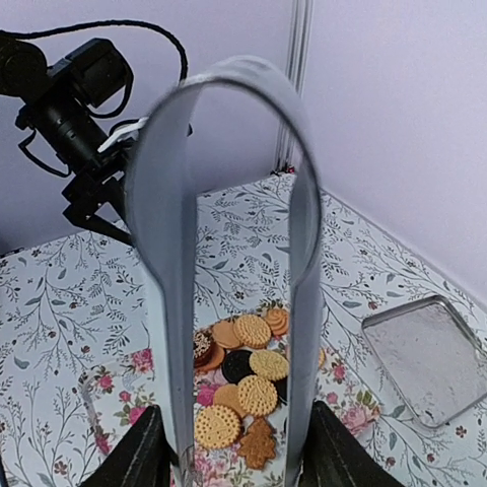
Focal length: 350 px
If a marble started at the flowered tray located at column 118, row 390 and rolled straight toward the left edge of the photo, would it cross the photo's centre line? No
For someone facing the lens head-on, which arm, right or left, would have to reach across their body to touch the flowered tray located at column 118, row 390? Left
